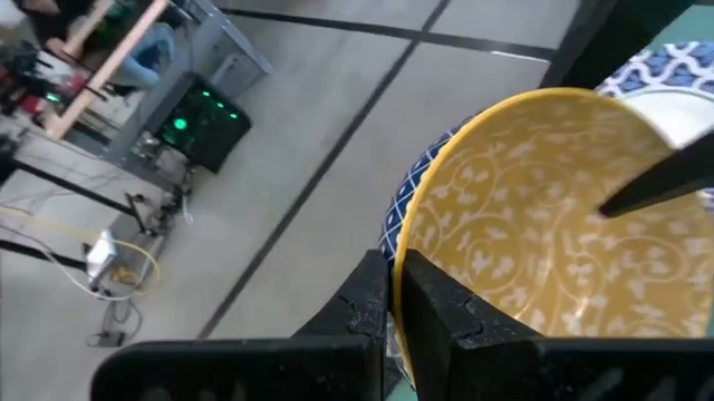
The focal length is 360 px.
does the point at (403, 65) exceed 11 ft in distance from the camera
Reply YES or NO.
Answer: NO
Of the point at (492, 223) and the point at (90, 54), which is a longer way from the camera?
Answer: That's the point at (90, 54).
Say which is more distant from the camera: the point at (22, 70) or the point at (58, 237).
Answer: My answer is the point at (58, 237).
Ranking the point at (311, 66) and the point at (416, 36) by distance from the camera, which comes out farther?
Answer: the point at (311, 66)
What's the spatial distance between the point at (403, 65) and the point at (58, 237)?
Answer: It comes to 10 ft.
In the actual world, the point at (492, 223) is how far from the point at (90, 54)?
Answer: approx 10 ft
